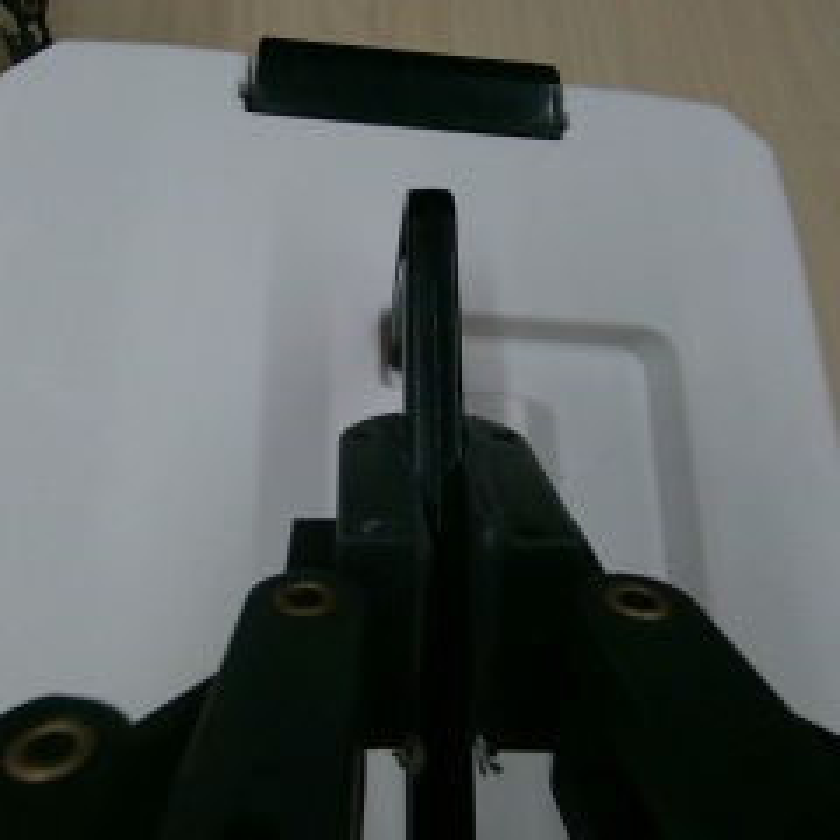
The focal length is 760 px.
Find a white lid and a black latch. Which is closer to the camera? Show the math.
White lid: at (113, 439), depth ≈ 11.2 cm
Black latch: at (404, 85), depth ≈ 15.0 cm
Depths: 11.2 < 15.0
Answer: white lid
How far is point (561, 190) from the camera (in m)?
0.155
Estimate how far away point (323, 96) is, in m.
0.147
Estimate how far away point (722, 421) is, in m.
0.146
